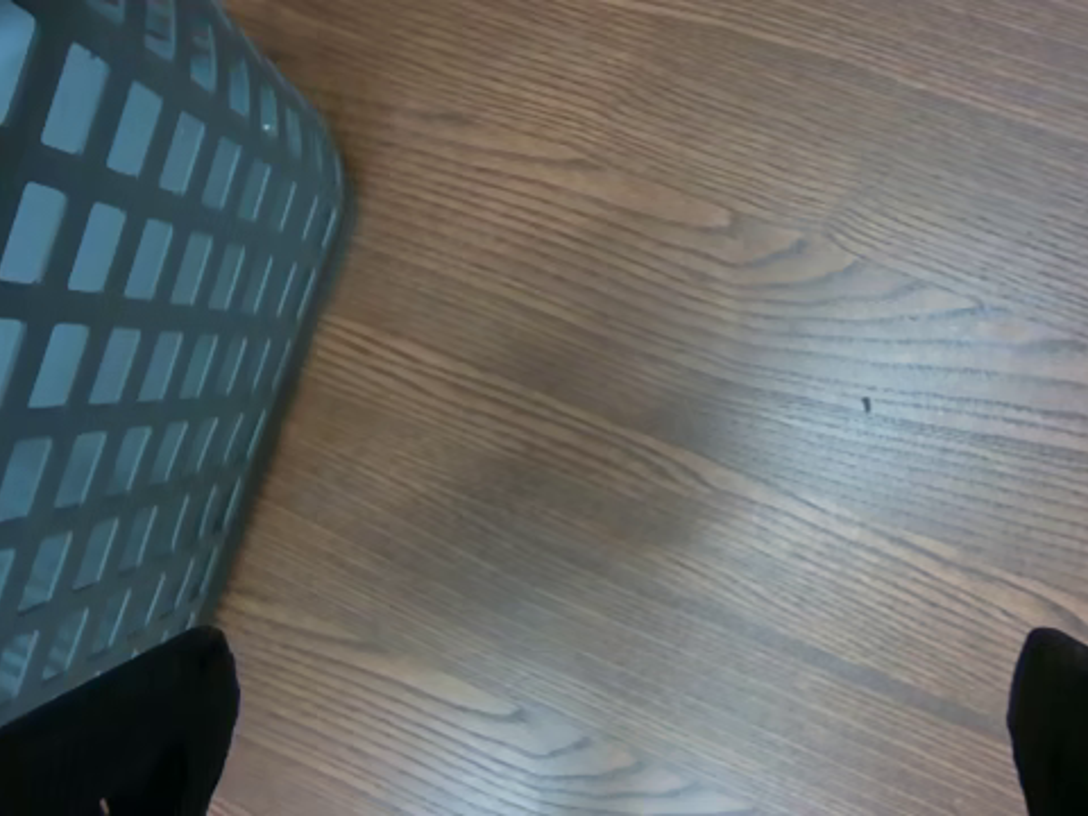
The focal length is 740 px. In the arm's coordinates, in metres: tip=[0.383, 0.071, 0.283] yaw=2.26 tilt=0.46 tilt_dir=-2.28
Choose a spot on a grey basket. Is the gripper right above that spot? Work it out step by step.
Grey basket: at (116, 200)
Going straight down, the gripper lands at: (656, 472)
Error right in the picture ≈ -0.159 m
Error up in the picture ≈ 0.095 m
Picture right, in the arm's axes = (cos(yaw), sin(yaw)) = (cos(2.26), sin(2.26)) = (-0.636, 0.772)
Picture up, in the arm's axes = (-sin(yaw), cos(yaw)) = (-0.772, -0.636)
Move = error right × picture right + error up × picture up = -0.159 × (-0.636, 0.772) + 0.095 × (-0.772, -0.636) = (0.028, -0.183) m
New position = tip + move = (0.383, 0.071) + (0.028, -0.183) = (0.411, -0.112) m
Length of the move = √(0.028² + (-0.183)²) = 0.185 m
Lined up (within 0.02 m)? 0.185 ≥ 0.02, so no
